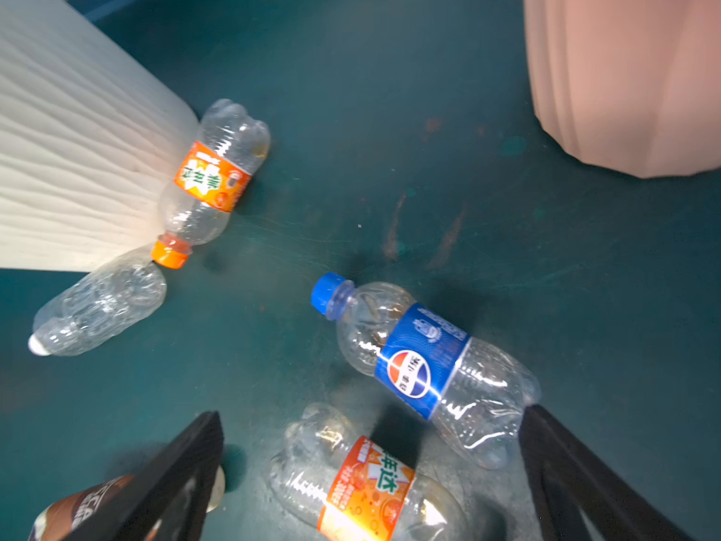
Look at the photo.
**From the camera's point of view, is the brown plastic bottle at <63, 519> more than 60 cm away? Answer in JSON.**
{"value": false}

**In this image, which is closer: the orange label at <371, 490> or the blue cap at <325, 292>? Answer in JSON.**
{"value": "orange label"}

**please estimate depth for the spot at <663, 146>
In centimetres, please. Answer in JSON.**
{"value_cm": 15.8}

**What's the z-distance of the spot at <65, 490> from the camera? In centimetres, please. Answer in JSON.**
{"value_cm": 35.9}

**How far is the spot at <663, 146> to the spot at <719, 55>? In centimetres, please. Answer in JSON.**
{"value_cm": 7.3}

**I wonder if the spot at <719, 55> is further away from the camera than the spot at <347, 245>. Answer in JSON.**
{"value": false}

